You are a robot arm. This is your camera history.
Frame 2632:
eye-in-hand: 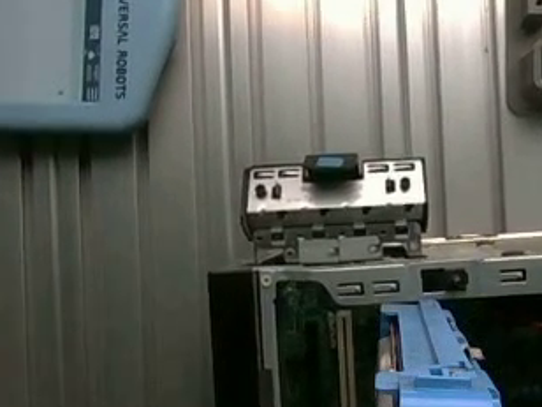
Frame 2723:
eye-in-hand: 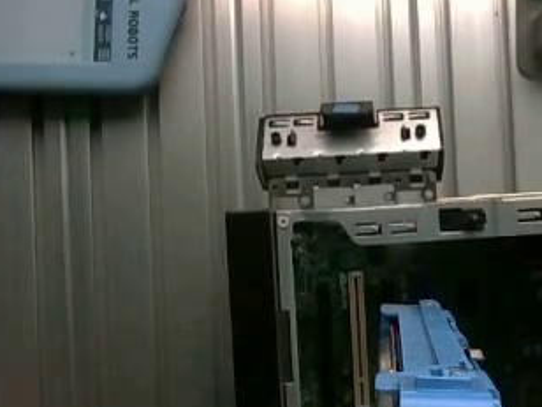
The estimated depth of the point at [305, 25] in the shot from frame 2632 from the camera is 0.470 m.
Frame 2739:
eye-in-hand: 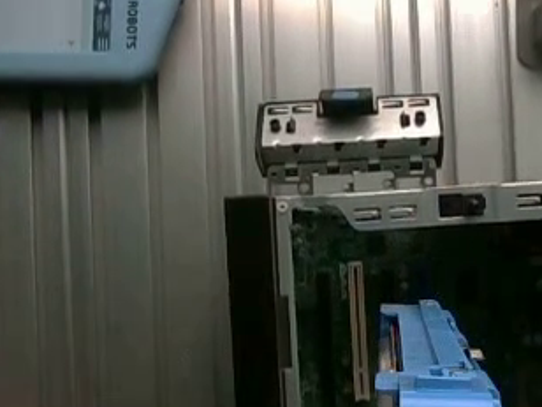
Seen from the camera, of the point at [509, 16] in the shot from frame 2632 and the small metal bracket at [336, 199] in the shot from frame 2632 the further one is the point at [509, 16] in the shot from frame 2632.
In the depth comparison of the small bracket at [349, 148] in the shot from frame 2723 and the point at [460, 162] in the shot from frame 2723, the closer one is the small bracket at [349, 148] in the shot from frame 2723.
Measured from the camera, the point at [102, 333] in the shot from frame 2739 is 0.488 m away.
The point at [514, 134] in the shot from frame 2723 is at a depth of 0.445 m.
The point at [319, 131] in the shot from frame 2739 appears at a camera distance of 0.335 m.
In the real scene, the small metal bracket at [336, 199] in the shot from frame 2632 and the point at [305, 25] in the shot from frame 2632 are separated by 0.180 m, point to point.
